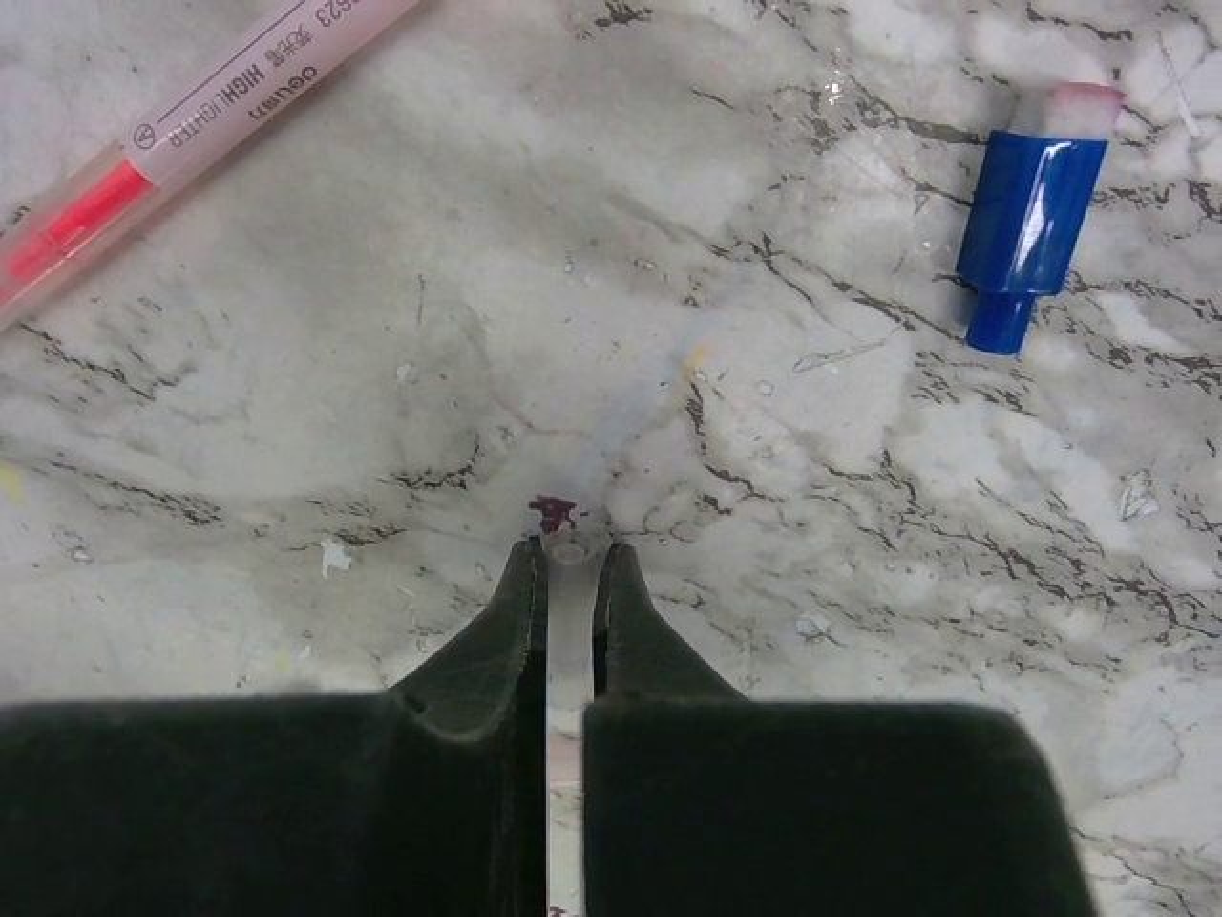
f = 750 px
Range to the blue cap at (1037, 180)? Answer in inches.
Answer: ~4.3 in
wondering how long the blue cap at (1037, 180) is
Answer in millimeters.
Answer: ~32 mm
